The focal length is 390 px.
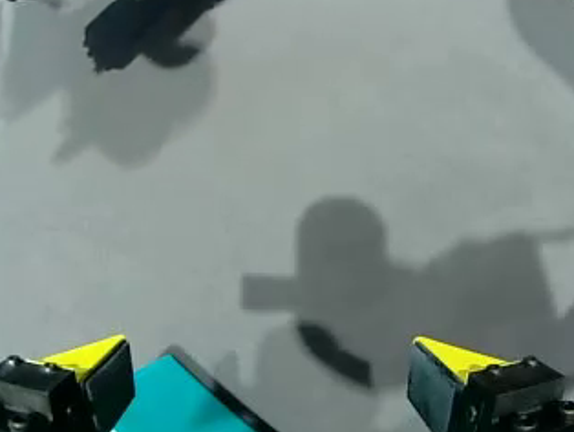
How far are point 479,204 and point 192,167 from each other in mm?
256

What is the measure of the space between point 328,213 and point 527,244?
0.615ft

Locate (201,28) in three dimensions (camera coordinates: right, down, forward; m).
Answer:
(-0.086, -0.189, 0.352)

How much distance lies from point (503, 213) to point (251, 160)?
9.08 inches

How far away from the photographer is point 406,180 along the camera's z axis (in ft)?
1.047

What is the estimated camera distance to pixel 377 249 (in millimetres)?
313

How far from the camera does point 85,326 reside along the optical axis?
0.321 m

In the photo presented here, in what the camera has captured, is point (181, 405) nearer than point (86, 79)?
Yes

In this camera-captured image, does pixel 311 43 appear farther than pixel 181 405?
Yes

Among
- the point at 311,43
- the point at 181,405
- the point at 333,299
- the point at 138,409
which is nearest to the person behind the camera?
the point at 138,409

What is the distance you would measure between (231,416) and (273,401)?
1.50 inches

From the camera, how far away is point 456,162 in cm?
31.8

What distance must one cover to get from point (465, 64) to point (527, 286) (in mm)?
218

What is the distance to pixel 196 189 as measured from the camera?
33.1 cm

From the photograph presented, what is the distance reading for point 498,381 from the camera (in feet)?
0.234

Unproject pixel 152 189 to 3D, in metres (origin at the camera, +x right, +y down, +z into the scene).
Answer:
(-0.121, -0.023, 0.333)

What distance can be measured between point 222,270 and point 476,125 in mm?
262

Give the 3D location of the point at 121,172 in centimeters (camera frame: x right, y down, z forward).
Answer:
(-15.5, -4.0, 33.8)

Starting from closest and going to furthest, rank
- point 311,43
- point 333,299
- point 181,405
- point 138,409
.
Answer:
point 138,409 → point 181,405 → point 333,299 → point 311,43

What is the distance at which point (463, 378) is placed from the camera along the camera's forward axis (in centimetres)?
8.1

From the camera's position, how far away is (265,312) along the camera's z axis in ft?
1.027

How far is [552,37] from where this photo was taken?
1.071 ft

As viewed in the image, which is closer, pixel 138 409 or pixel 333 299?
pixel 138 409
